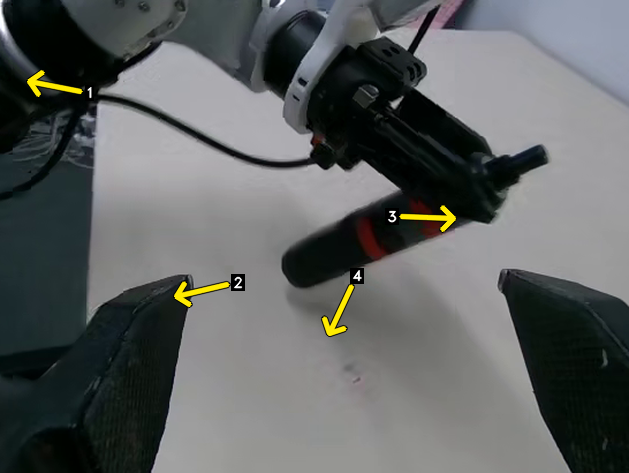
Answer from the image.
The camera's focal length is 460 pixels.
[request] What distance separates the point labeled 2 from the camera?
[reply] Around 0.091 metres
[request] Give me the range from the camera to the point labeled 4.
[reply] Around 0.316 metres
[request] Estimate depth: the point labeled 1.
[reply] Around 0.245 metres
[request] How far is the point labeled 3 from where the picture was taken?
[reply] Around 0.221 metres
